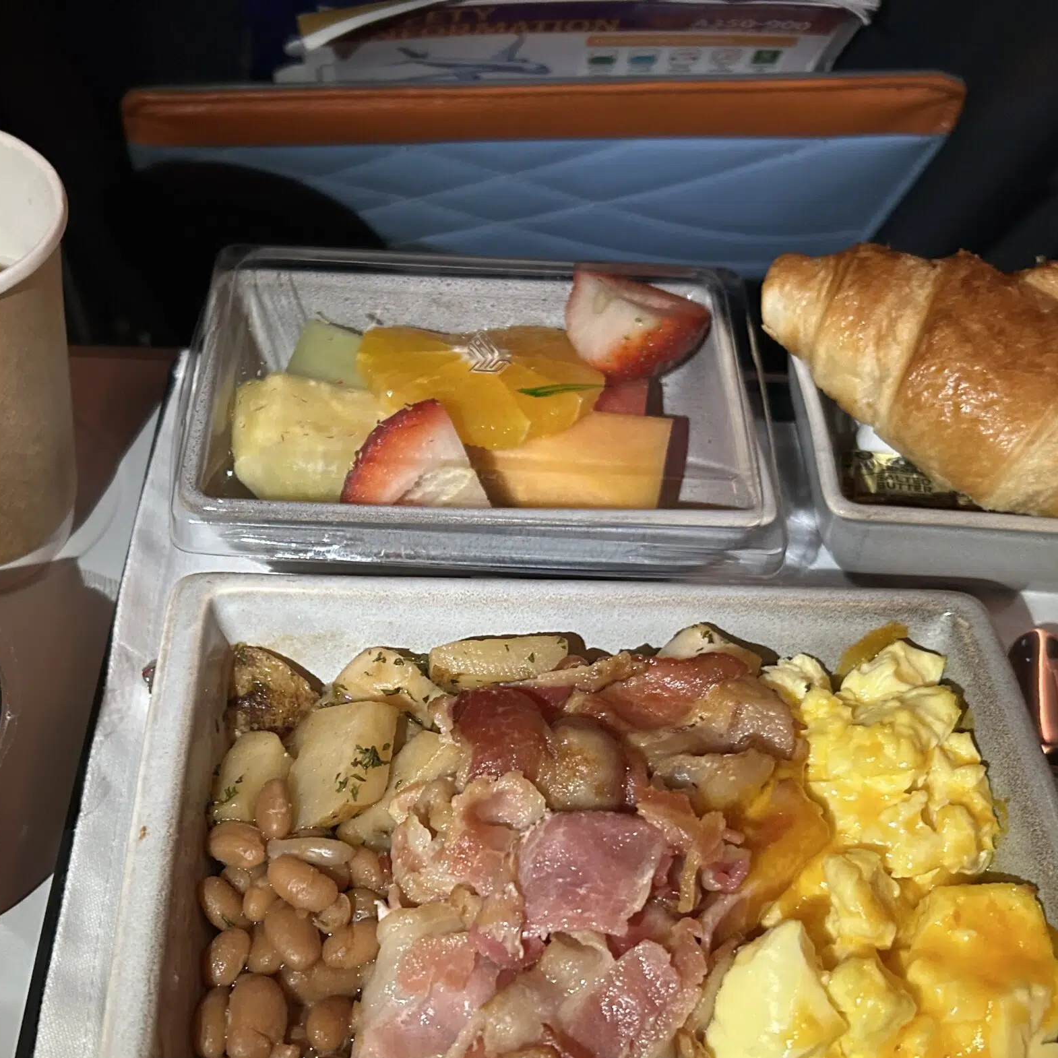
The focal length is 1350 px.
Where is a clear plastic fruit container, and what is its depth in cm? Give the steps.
Pixel: (478, 539)
Endpoints: (183, 383), (773, 472)
Apparent size = sqrt((773 - 183)^2 + (472 - 383)^2) = 597 px
Physical size ≈ 13.5 cm
Depth = focal length * physical size / apparent size = 1350 * 13.5 / 597 = 30.5 cm
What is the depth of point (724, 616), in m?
0.274
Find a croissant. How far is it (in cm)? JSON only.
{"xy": [1003, 385], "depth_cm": 28.4}
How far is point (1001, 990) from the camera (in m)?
0.228
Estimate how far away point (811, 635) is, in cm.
27.7
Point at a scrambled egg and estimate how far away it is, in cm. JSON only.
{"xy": [892, 932], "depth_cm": 23.8}
